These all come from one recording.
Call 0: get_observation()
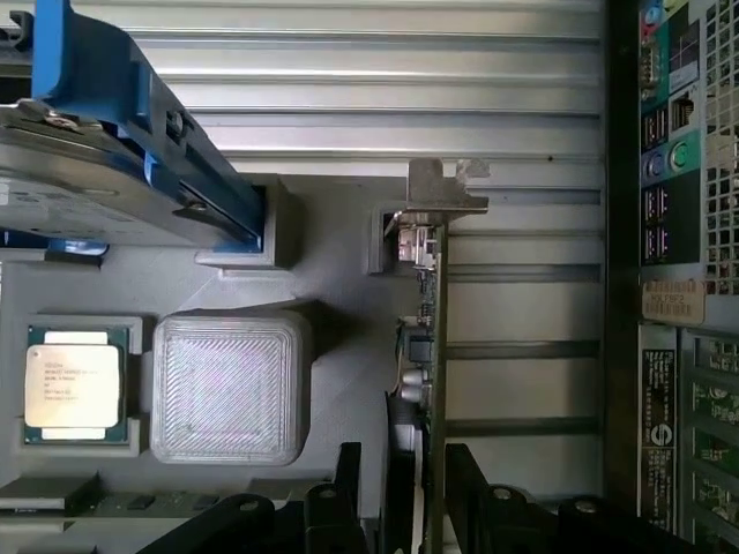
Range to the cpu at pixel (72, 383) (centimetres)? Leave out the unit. 20.4
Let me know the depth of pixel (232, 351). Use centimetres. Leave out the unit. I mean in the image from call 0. 8.3
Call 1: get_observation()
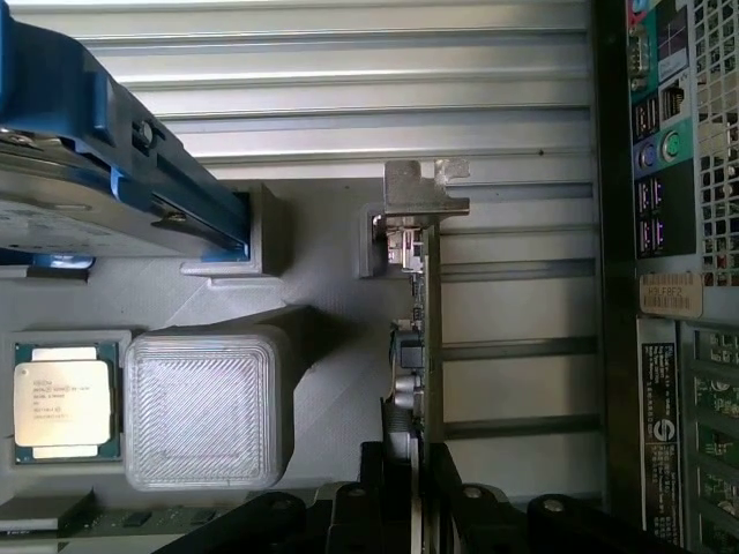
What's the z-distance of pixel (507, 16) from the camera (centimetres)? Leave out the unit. 23.3
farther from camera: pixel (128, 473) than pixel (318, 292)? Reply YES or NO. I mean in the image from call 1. NO
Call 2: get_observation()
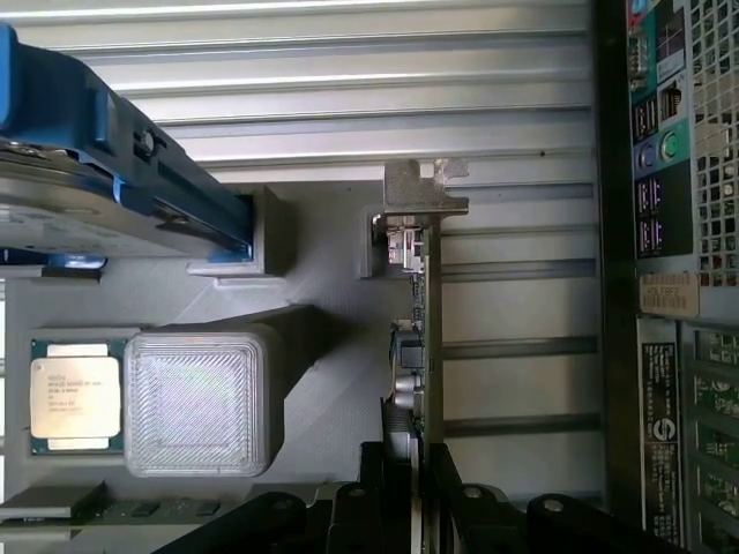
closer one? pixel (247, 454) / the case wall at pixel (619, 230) pixel (247, 454)
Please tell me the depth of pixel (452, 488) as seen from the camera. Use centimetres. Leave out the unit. 10.5
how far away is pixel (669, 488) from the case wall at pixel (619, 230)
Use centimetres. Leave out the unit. 12.3
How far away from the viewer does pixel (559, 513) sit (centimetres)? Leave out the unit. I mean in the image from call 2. 9.3
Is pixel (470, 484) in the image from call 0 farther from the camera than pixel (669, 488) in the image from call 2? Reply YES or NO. NO
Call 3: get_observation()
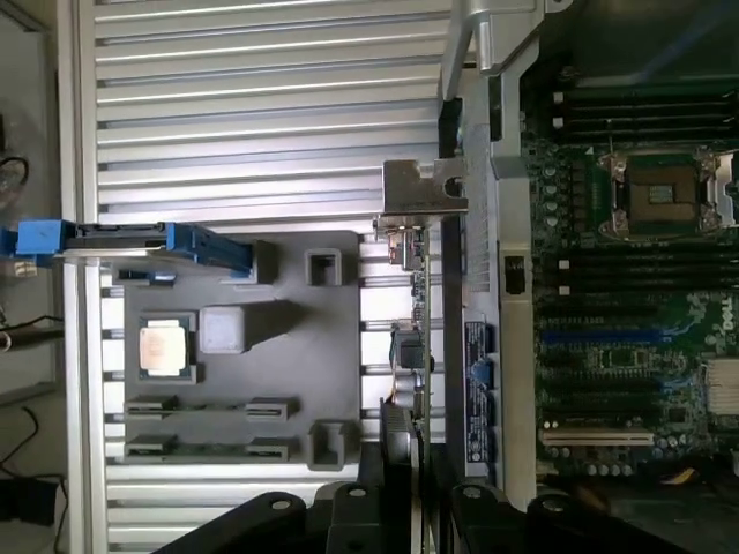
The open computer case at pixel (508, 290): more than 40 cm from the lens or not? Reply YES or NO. NO
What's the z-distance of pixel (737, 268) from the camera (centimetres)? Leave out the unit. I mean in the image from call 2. 15.4
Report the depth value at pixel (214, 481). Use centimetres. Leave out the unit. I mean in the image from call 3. 41.6
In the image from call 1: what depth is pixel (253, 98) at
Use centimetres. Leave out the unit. 22.9
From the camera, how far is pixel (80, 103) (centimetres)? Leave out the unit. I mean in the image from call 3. 44.0
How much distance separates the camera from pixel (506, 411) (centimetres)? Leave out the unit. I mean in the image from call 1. 22.9
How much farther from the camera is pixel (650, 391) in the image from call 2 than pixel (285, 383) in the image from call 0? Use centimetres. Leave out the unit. 12.7
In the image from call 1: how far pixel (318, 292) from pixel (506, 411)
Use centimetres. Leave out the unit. 11.2
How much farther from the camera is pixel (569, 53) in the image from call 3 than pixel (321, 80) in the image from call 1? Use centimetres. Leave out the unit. 9.6
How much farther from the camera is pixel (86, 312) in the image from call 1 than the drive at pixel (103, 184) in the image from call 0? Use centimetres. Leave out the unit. 11.1
